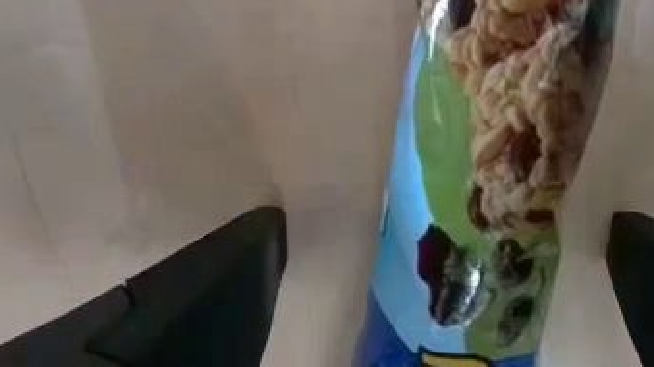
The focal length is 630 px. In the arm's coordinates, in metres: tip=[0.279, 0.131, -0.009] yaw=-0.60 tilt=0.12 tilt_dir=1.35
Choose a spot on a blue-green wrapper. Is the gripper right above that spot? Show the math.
Blue-green wrapper: at (504, 147)
Going straight down, the gripper lands at: (459, 241)
Error right in the image ≈ 0.004 m
Error up in the image ≈ 0.022 m
Image right, in the arm's axes = (cos(yaw), sin(yaw)) = (cos(-0.60), sin(-0.60)) = (0.825, -0.565)
Image up, in the arm's axes = (-sin(yaw), cos(yaw)) = (0.565, 0.825)
Move = error right · image right + error up · image up = 0.004 · (0.825, -0.565) + 0.022 · (0.565, 0.825) = (0.016, 0.016) m
Target = tip + move = (0.279, 0.131) + (0.016, 0.016) = (0.295, 0.147) m
Length of the move = √(0.016² + 0.016²) = 0.023 m
Lined up (within 0.02 m)? 0.023 ≥ 0.02, so no
